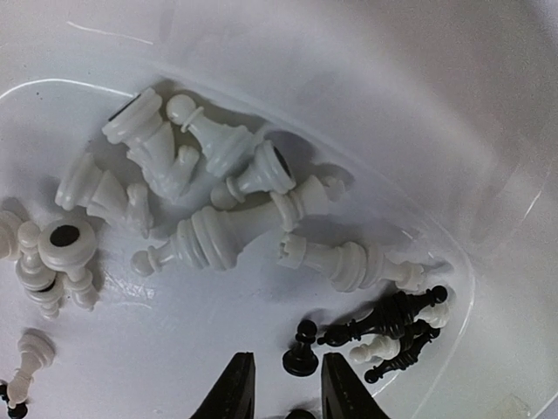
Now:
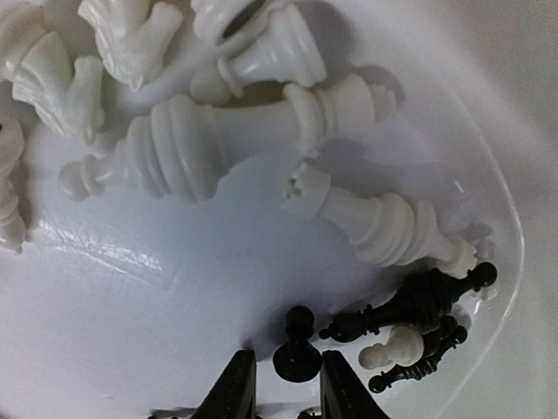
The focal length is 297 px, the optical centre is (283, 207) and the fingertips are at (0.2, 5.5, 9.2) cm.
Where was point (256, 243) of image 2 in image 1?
[263, 284]
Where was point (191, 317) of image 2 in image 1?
[223, 340]
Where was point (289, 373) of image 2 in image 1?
[296, 369]
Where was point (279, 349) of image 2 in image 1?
[288, 351]
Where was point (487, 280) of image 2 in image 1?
[439, 297]
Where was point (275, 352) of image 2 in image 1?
[284, 354]
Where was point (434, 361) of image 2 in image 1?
[414, 354]
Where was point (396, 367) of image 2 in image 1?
[384, 362]
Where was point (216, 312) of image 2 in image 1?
[240, 333]
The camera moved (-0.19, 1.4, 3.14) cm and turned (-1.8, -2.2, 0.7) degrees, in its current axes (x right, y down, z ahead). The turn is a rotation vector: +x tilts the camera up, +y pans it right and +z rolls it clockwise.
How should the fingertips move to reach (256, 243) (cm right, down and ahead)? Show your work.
Same point in image 1: (263, 284)
Lens distortion: too large to triangulate
Depth ≈ 7.3 cm
Right of the camera = (x - centre x) * depth / focal length = (256 - 283) * 7.3 / 297 = -0.7 cm
Down from the camera = (y - centre y) * depth / focal length = (243 - 207) * 7.3 / 297 = 0.9 cm
Offset = (right, down, depth) - fingertips = (-0.7, 0.9, 7.3) - (0.2, 5.5, 9.2) = (-0.9, -4.6, -1.9) cm
Is that point where the fingertips would close? no
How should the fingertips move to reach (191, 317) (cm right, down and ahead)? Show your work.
Same point in image 1: (223, 340)
Lens distortion: too large to triangulate
Depth ≈ 8.2 cm
Right of the camera ≈ -2.8 cm
Down from the camera ≈ 3.3 cm
Offset = (right, down, depth) - fingertips = (-2.8, 3.3, 8.2) - (0.2, 5.5, 9.2) = (-3.0, -2.2, -1.0) cm
Is that point where the fingertips would close? no
